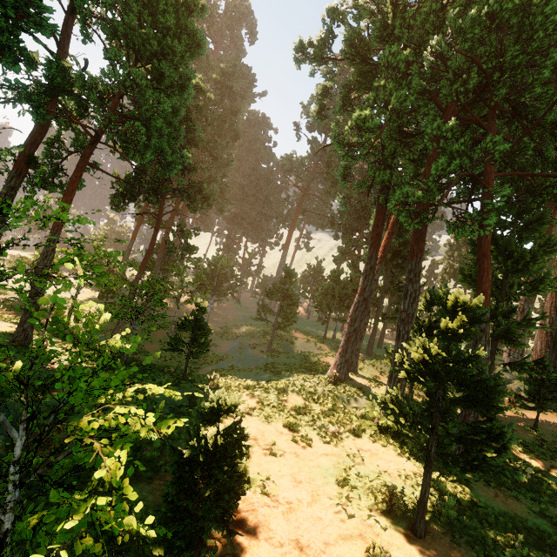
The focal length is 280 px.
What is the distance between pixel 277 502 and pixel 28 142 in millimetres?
22971

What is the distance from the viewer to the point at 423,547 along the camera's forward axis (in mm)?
6574

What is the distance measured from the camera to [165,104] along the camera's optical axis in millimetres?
14219

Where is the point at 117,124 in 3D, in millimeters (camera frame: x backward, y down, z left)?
(-14086, -7769, 8165)

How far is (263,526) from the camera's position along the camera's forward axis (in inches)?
261

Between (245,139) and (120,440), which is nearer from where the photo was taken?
(120,440)

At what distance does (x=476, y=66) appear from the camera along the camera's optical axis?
376 inches

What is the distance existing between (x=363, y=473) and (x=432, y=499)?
195 cm

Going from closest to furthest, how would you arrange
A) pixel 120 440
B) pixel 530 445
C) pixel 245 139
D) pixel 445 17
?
1. pixel 120 440
2. pixel 445 17
3. pixel 530 445
4. pixel 245 139

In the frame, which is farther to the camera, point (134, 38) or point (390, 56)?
point (134, 38)

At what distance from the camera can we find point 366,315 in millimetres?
18516

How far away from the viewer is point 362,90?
16.7 m

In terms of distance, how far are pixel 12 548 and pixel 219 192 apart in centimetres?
3415

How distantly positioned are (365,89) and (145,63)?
12840 mm

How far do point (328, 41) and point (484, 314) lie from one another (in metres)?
15.6

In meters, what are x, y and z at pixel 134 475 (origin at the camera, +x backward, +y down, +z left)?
(-7.37, 5.21, 3.81)

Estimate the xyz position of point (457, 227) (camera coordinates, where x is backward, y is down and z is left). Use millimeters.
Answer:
(-9984, -1825, -6412)

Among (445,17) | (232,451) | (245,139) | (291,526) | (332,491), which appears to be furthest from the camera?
(245,139)

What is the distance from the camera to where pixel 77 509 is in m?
2.78

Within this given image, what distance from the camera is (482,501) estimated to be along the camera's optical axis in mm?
8617

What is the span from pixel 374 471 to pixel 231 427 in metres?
6.77

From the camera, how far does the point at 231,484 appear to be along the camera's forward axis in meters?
4.75

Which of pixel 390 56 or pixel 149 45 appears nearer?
pixel 390 56
